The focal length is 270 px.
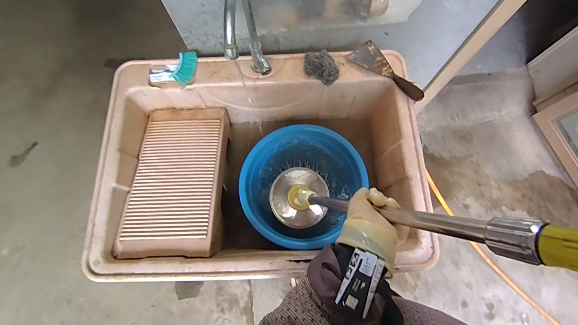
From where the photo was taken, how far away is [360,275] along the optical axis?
11.22 inches

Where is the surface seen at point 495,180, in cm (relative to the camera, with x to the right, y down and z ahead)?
(110.1, 9.5, 143.4)

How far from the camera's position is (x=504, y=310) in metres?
1.248

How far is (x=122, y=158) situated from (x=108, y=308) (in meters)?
1.027

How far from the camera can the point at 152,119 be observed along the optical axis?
0.791 m

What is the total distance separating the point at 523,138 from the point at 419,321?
5.298 ft

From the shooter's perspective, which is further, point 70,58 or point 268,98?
point 70,58

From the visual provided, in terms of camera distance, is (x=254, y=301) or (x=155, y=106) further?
(x=254, y=301)

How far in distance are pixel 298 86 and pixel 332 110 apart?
0.169 meters

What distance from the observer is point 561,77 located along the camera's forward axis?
1330mm

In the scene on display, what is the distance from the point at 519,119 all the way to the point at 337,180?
1383mm

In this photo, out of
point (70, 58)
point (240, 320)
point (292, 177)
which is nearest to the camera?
point (292, 177)

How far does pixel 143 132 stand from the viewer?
77.3cm

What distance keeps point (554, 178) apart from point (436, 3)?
1.355 m

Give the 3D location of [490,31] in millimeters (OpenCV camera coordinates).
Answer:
(631, -411, 844)

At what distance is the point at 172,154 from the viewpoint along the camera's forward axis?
0.770m

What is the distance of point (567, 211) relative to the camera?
1.403 meters

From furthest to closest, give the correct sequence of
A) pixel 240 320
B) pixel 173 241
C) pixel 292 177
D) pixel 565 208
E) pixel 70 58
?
pixel 70 58
pixel 565 208
pixel 240 320
pixel 292 177
pixel 173 241

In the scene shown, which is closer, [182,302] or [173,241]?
[173,241]

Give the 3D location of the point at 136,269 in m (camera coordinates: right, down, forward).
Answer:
(-0.332, 0.233, 0.587)

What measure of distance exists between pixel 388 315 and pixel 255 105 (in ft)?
2.013

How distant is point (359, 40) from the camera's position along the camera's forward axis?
78.4 cm

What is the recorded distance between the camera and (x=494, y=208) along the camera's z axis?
141.1 centimetres
